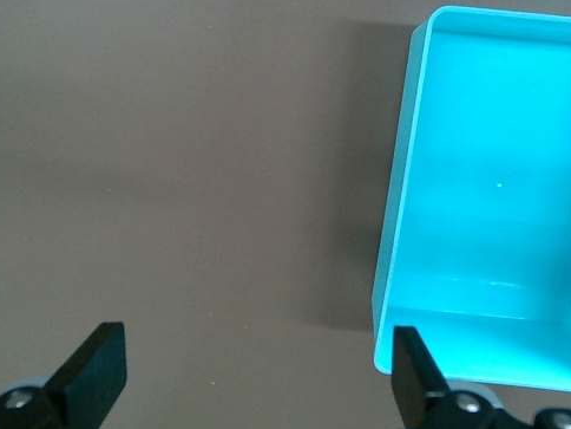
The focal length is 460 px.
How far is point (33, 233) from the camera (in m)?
0.503
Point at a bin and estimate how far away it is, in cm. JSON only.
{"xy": [514, 203], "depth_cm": 47.0}
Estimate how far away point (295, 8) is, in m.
0.430
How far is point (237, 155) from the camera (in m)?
0.470
